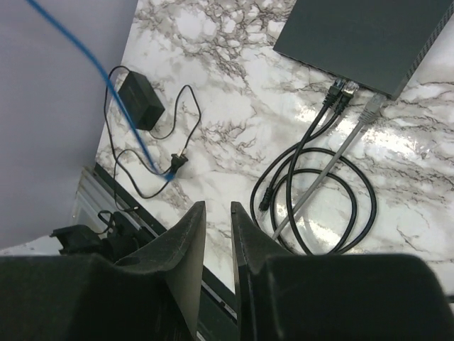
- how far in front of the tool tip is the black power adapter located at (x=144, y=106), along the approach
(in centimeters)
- 33.2 centimeters.
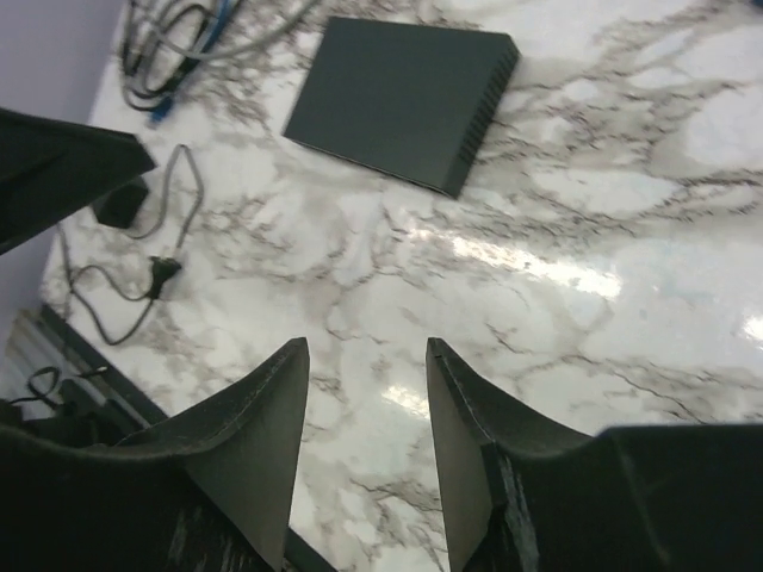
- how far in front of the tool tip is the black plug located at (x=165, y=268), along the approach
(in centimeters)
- 22.6 centimeters.
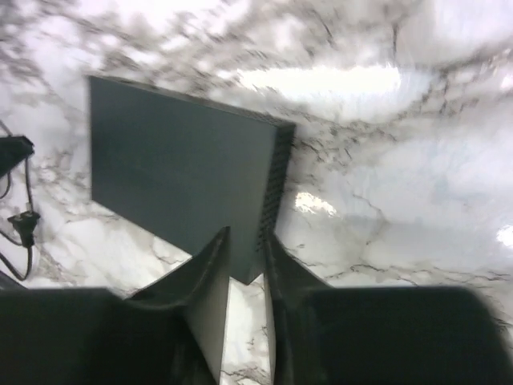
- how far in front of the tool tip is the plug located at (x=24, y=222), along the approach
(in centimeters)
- 12.8 centimeters.
